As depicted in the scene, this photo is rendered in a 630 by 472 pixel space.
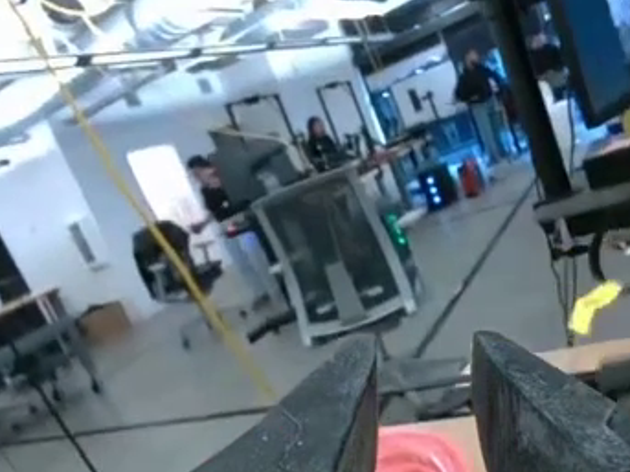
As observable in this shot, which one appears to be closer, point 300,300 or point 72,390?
point 300,300

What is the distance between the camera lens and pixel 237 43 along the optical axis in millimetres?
5480

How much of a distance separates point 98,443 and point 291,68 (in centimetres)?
349.6

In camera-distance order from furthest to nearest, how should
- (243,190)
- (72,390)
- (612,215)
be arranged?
(72,390) → (243,190) → (612,215)

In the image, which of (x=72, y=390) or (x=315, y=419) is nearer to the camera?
(x=315, y=419)

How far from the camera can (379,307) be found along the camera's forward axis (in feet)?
8.12

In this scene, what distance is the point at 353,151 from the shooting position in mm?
5396

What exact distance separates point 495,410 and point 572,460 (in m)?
0.03

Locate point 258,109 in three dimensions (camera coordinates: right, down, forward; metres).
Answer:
(-0.489, -1.122, 5.427)

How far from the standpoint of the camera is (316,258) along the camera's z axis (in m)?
2.61

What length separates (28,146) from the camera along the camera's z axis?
515.5 cm

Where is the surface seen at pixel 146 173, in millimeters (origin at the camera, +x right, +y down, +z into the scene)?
(-1415, -522, 5229)

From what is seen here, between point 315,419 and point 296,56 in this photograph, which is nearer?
point 315,419

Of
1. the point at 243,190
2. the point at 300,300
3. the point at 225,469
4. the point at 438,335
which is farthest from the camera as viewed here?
the point at 243,190

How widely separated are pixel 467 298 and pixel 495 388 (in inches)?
136.01

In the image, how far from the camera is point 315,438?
6.6 cm

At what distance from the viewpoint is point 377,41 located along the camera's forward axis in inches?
213.83

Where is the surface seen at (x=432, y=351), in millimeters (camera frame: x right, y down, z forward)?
(591, 579, 2910)

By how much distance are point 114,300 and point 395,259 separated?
3.56m

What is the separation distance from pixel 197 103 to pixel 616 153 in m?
4.88

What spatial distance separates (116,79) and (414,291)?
3.82 meters

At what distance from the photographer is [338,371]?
0.09m

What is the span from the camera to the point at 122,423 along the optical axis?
3831mm
